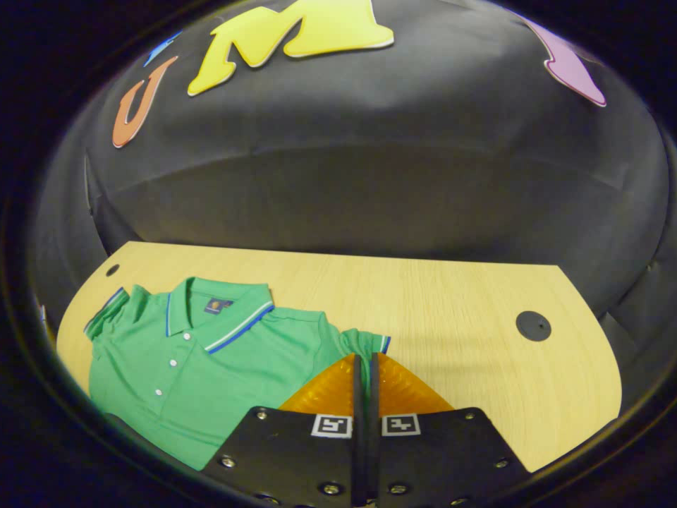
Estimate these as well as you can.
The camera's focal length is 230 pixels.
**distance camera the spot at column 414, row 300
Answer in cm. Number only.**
25.6

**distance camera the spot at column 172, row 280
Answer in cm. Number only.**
32.1

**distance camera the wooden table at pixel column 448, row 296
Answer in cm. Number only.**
25.6

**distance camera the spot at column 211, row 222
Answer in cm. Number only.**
38.4

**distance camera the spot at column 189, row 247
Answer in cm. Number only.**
41.7

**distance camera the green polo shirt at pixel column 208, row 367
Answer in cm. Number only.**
18.7

